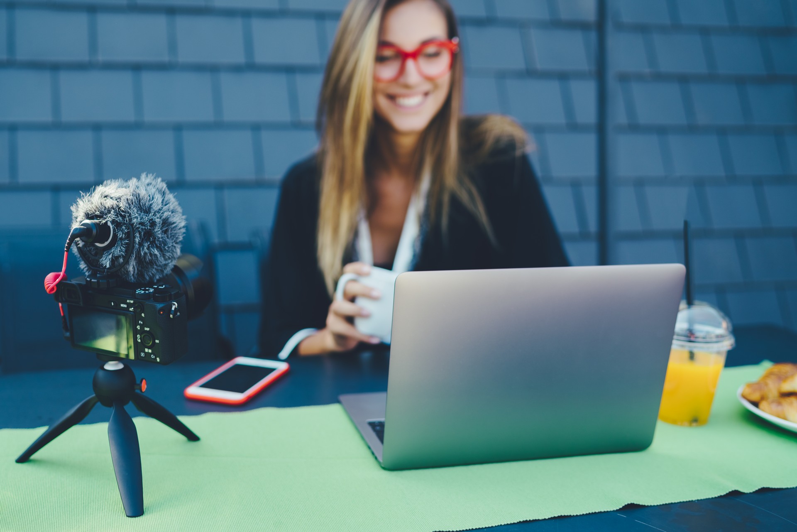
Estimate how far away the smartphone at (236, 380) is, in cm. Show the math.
Edge pixels: (184, 394), (289, 366)
Physical size across the line of sight: about 18.2 cm
Size in pixels = sqrt((289 - 184)^2 + (394 - 366)^2) = 109 px
Focal length: about 590 px
Distance from the camera = focal length * physical size / size in pixels = 590 * 18.2 / 109 = 98.5 cm
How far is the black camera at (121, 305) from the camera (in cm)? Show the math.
Edge pixels: (54, 297), (210, 297)
Physical size across the line of sight: about 16.6 cm
Size in pixels = 210 - 54 = 156 px
Distance from the camera = focal length * physical size / size in pixels = 590 * 16.6 / 156 = 62.8 cm
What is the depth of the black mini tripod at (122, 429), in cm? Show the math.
Edge pixels: (112, 361), (20, 462)
Physical size across the line of sight: about 15.4 cm
Size in pixels = sqrt((112 - 20)^2 + (462 - 361)^2) = 137 px
Distance from the camera = focal length * physical size / size in pixels = 590 * 15.4 / 137 = 66.3 cm
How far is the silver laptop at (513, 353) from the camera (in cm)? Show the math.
Edge pixels: (341, 396), (663, 385)
Physical size across the line of sight: about 36.9 cm
Size in pixels = sqrt((663 - 341)^2 + (396 - 385)^2) = 322 px
Distance from the camera = focal length * physical size / size in pixels = 590 * 36.9 / 322 = 67.6 cm
